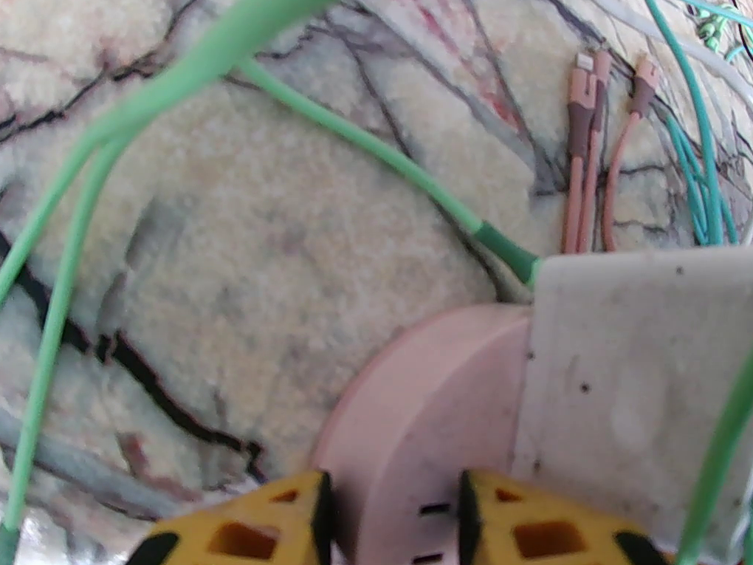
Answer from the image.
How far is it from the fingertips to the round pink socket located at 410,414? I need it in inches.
0.7 inches
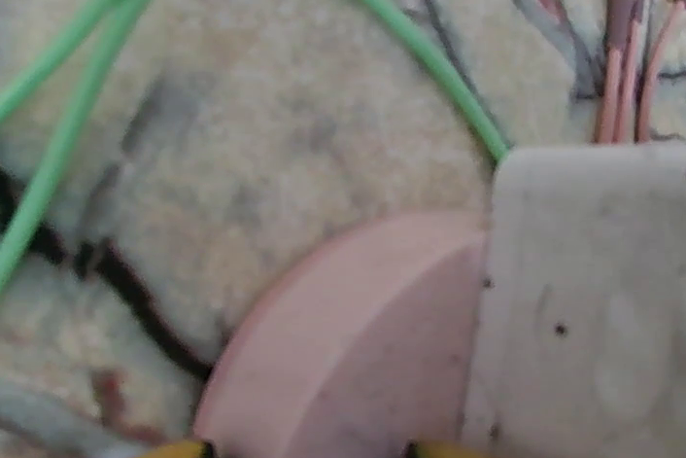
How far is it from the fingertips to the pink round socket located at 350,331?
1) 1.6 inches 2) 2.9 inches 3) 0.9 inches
3
